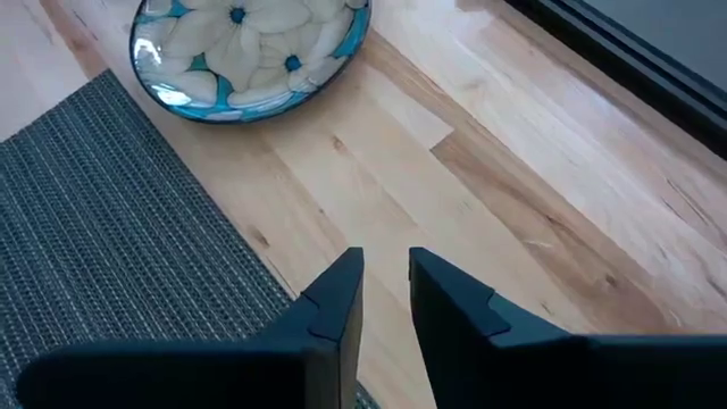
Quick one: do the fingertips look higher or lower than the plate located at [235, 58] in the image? lower
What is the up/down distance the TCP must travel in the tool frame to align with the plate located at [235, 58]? 6.1 centimetres up
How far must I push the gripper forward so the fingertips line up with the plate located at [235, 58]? 25.2 centimetres
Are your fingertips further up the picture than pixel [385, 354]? yes
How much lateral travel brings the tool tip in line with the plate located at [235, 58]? 12.1 centimetres left
